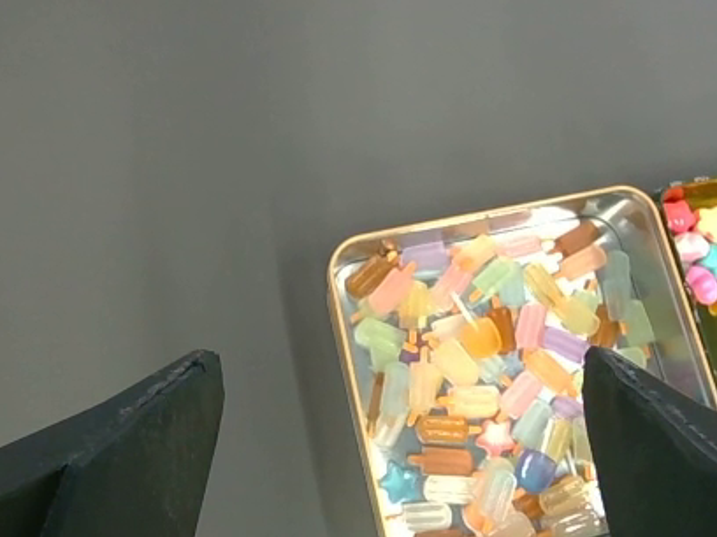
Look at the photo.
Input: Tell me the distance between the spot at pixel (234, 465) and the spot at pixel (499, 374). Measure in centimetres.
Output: 15.5
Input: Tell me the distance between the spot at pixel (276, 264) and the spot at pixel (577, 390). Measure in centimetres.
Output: 18.8
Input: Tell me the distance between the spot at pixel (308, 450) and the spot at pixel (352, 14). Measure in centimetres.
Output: 27.6
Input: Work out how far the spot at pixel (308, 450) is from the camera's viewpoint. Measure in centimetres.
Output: 37.9
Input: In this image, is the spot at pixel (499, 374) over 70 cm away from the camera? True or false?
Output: False.
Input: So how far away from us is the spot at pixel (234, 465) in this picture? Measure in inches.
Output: 14.8
